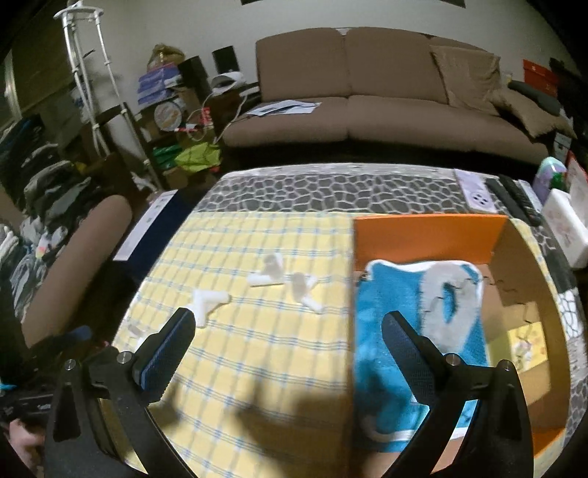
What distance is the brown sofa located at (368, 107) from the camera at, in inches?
It's roughly 36 in from the lens.
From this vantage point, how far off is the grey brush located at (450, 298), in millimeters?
Around 214 mm.
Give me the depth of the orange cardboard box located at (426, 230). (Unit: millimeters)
243 mm from the camera.
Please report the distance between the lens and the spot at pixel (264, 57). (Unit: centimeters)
Roughly 115 cm from the viewpoint.
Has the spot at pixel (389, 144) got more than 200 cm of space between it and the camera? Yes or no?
no
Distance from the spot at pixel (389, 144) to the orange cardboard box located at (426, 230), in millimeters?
That's roughly 766 mm.
